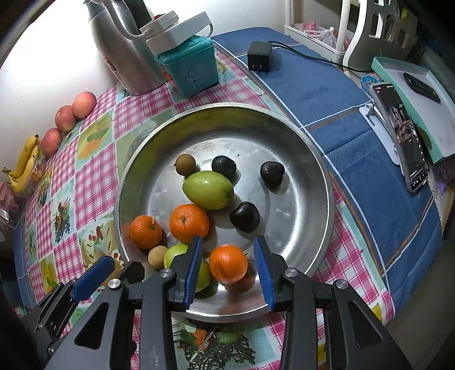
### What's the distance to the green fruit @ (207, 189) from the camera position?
157 millimeters from the camera.

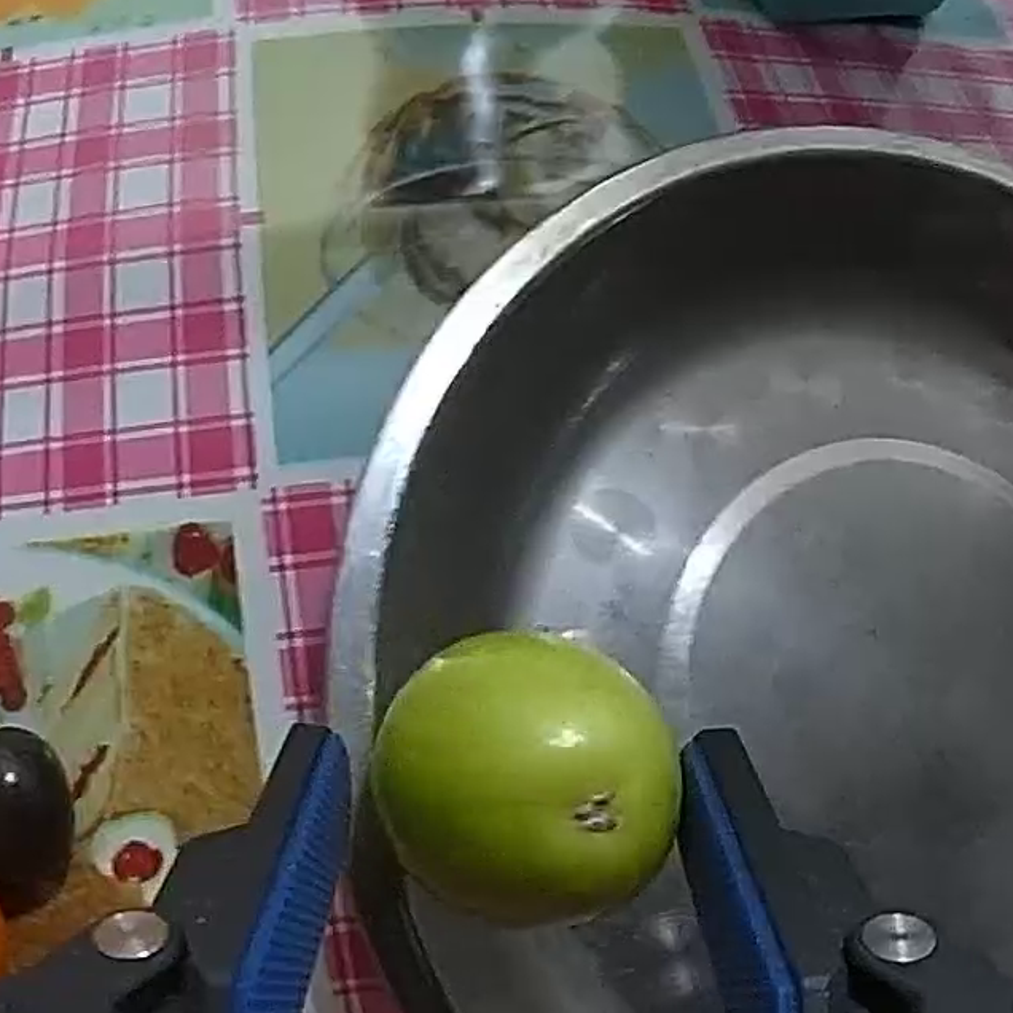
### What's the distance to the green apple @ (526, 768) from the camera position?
93 millimeters from the camera.

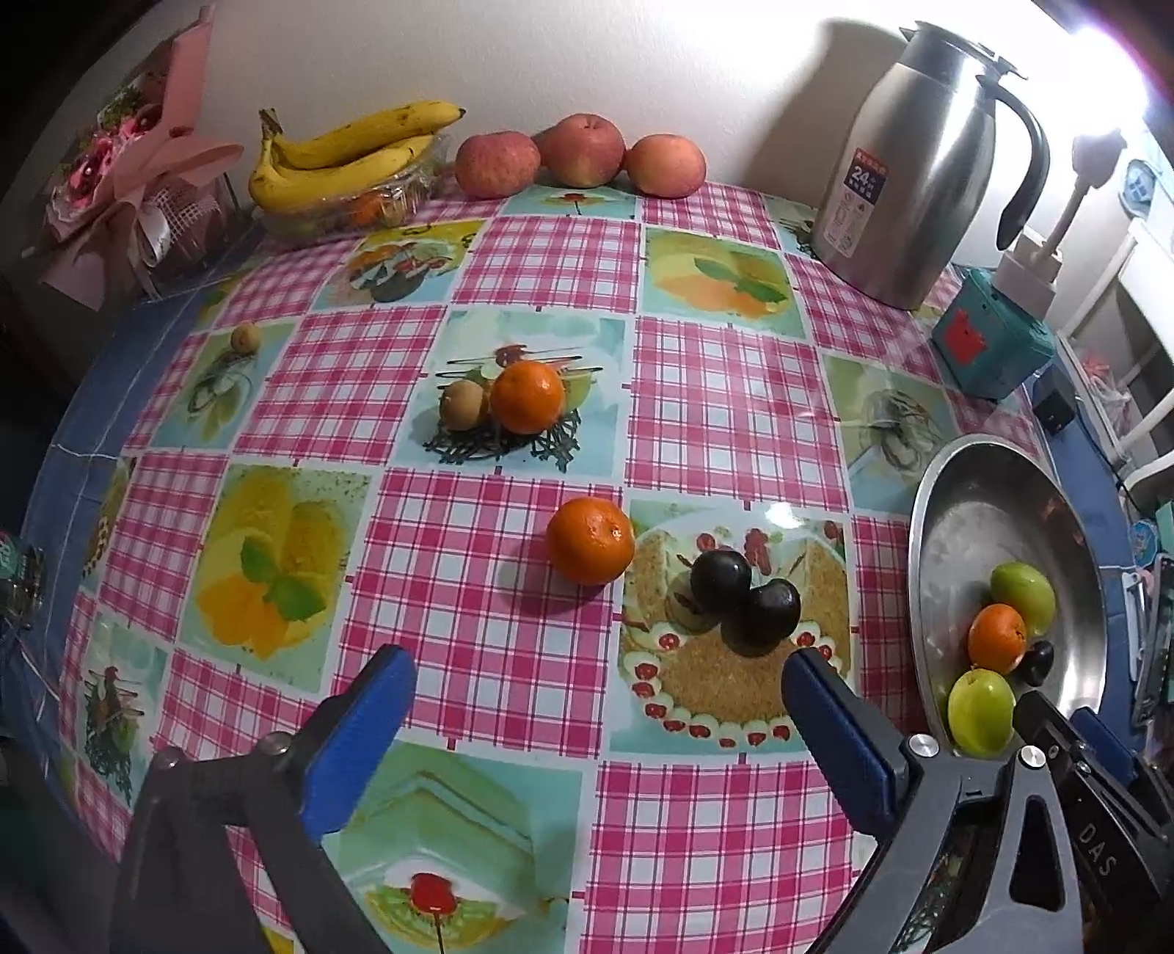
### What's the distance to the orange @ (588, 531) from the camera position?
174 millimeters from the camera.

